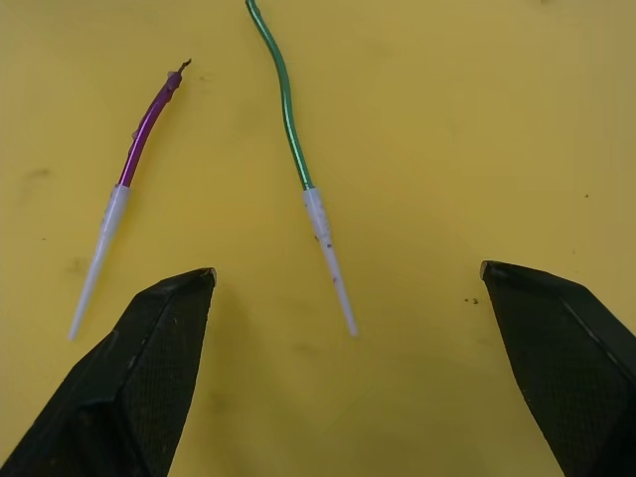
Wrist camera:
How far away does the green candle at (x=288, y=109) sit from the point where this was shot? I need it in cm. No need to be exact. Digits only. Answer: 13
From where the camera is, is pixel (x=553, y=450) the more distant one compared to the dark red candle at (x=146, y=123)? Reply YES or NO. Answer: NO
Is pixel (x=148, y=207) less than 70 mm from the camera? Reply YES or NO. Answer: NO
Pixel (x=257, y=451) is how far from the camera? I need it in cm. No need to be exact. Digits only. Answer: 10
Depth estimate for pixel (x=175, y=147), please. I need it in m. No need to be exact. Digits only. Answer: 0.13
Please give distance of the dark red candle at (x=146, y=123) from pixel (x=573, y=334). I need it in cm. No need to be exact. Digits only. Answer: 12
